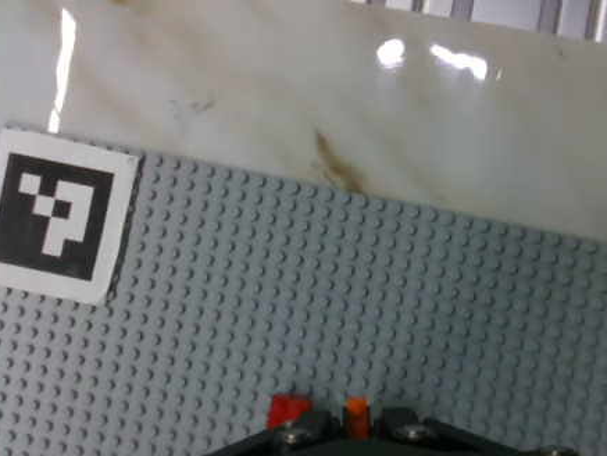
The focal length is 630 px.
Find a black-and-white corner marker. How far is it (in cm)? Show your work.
Pixel: (61, 181)
Edge pixels: (36, 291), (70, 141)
Size in pixels = √((70 - 36)² + (291 - 141)²) = 154 px
Physical size ≈ 7.0 cm
Distance = focal length × physical size / size in pixels = 630 × 7.0 / 154 = 28.6 cm
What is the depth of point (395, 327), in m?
0.282
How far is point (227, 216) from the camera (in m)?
0.287
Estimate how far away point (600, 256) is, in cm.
28.0
